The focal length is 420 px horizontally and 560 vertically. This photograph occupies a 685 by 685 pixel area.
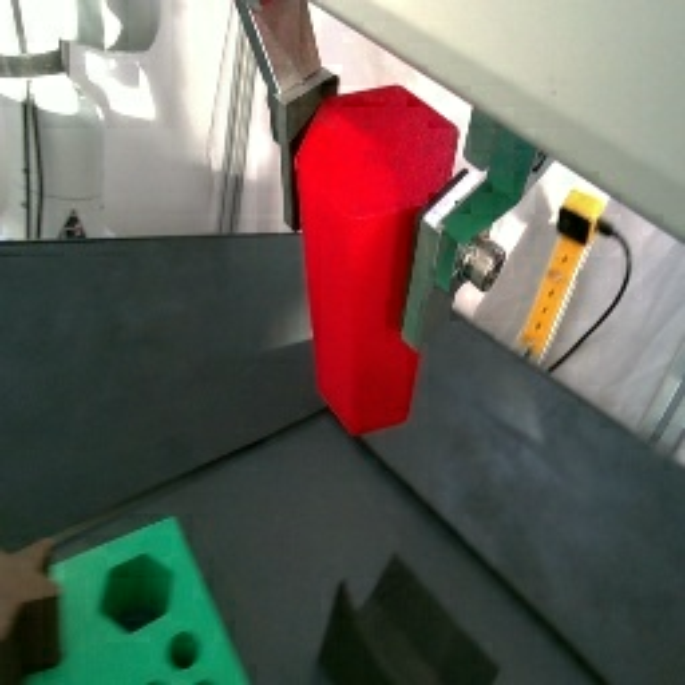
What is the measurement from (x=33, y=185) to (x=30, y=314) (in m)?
0.202

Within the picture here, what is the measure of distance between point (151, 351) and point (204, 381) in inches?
2.64

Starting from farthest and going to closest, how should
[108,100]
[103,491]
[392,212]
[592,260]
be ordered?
[108,100]
[592,260]
[103,491]
[392,212]

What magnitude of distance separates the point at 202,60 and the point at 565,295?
827mm

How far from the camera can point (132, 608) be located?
34.7 centimetres

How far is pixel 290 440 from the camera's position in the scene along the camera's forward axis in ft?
1.873

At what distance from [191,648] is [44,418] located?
0.698 feet

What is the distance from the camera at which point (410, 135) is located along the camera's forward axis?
0.131 meters

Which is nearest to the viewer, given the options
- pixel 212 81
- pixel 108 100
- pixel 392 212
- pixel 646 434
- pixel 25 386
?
pixel 392 212

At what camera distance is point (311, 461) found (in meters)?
0.552

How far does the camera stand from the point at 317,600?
409 millimetres

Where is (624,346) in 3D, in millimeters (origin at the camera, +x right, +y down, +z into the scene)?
(403, 1, 576)

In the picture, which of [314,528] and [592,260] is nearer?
[314,528]

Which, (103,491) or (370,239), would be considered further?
(103,491)

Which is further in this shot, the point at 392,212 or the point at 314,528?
the point at 314,528

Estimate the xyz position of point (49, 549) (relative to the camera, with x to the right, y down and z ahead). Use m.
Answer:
(-0.182, 0.098, 0.265)

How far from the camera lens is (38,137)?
0.498 metres

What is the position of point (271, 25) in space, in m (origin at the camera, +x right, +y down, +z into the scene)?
(-0.018, -0.070, 0.121)

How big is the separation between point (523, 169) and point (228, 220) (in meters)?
1.032

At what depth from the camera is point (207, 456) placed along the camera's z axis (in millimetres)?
487

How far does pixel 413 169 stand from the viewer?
0.124m

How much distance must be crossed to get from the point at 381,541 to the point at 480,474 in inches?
5.81

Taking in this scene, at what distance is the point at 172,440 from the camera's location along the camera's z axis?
1.514 ft
